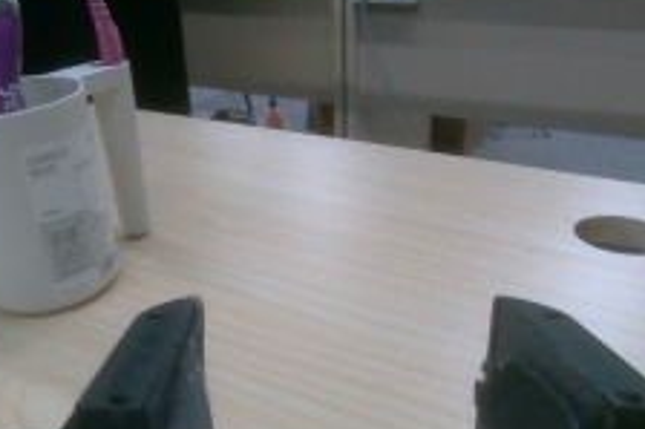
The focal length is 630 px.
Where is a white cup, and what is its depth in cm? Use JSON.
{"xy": [18, 162], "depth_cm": 26.2}
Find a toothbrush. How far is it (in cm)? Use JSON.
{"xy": [102, 21], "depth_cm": 31.9}
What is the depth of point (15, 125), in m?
0.254
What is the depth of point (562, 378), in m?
0.080
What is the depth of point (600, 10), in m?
1.335
